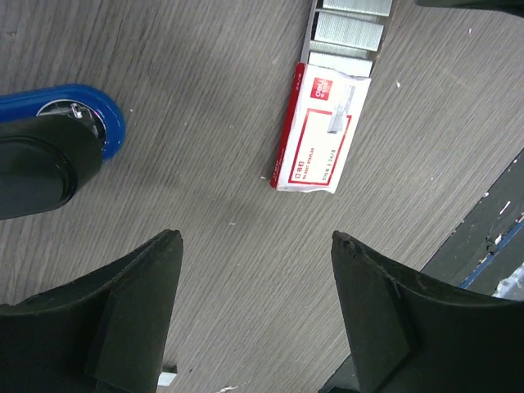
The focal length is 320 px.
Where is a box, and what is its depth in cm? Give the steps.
Pixel: (326, 101)
Edge pixels: (306, 191), (334, 70)
Size in pixels = √((334 − 306)² + (191 − 70)²) = 124 px
Real size ≈ 6.6 cm
Depth = focal length × real size ÷ size in pixels = 320 × 6.6 ÷ 124 = 17.0 cm
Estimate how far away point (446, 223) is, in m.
0.25
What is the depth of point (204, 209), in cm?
18.8
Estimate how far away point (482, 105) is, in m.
0.21
